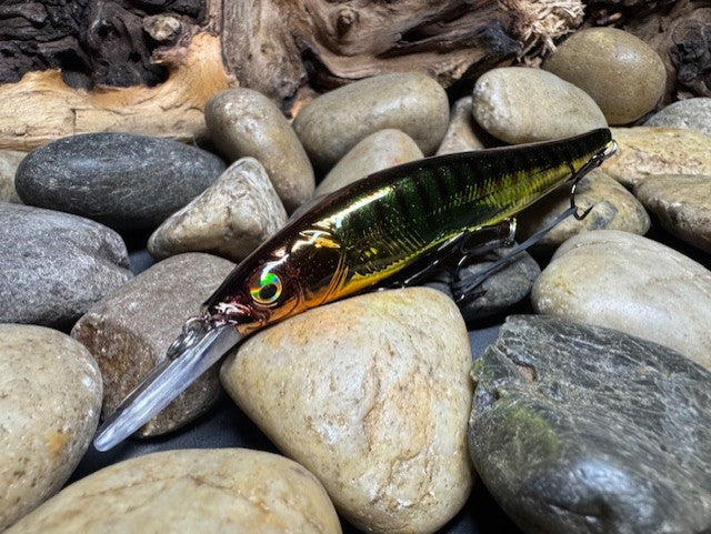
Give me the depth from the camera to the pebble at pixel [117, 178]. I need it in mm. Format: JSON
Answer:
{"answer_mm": 221}
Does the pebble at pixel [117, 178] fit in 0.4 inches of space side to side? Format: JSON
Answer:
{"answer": false}
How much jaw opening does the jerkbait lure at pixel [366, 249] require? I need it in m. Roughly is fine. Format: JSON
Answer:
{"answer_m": 0.02}
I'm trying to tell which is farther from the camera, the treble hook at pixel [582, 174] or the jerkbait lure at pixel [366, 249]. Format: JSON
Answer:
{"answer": "treble hook"}
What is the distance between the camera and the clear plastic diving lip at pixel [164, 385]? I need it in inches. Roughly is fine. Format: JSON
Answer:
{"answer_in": 7}
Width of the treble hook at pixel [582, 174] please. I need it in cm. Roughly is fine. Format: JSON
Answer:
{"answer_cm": 1}
